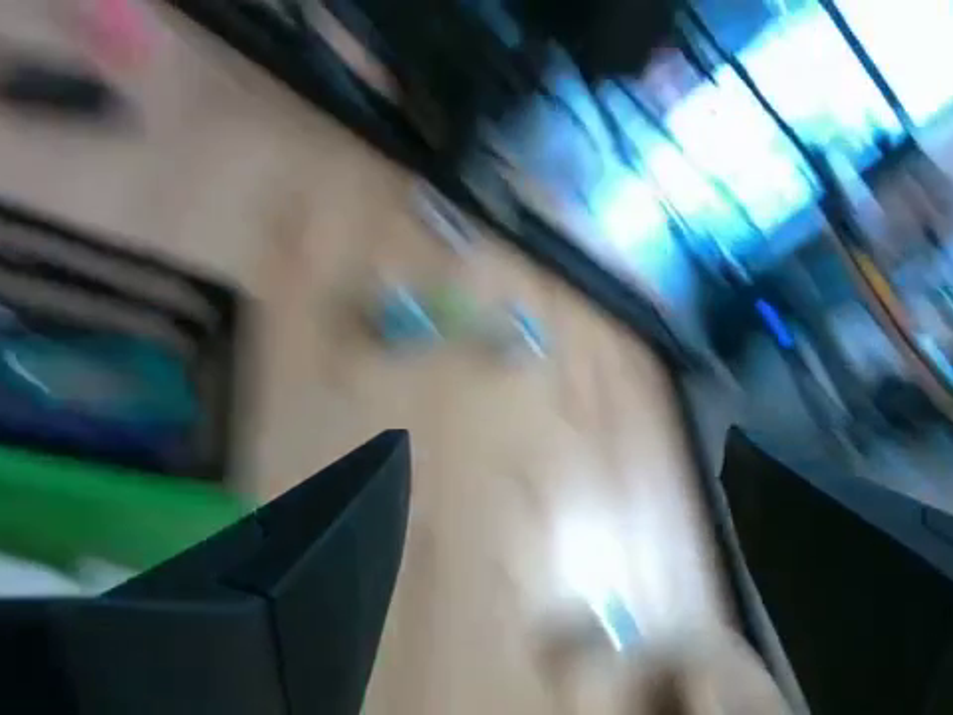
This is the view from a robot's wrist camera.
Operator: if the hand moves 6cm straight ahead, does it still fall short of the green basket at pixel [54, 509]
Robot: yes
Operator: How far does the green basket at pixel [54, 509] sit to either side of the jaws in centimeters? Roughly is fine. Count right as positive.
Robot: -17
Operator: In 3D, how far are the fingertips from the black basket at pixel [80, 285] in centimeters? Roughly is fine.
Robot: 28
Operator: What vertical offset, in the gripper frame, lies between the green basket at pixel [54, 509] and the gripper's approach axis in centimeters? Roughly is fine. Use signs: + is up.
Robot: -7
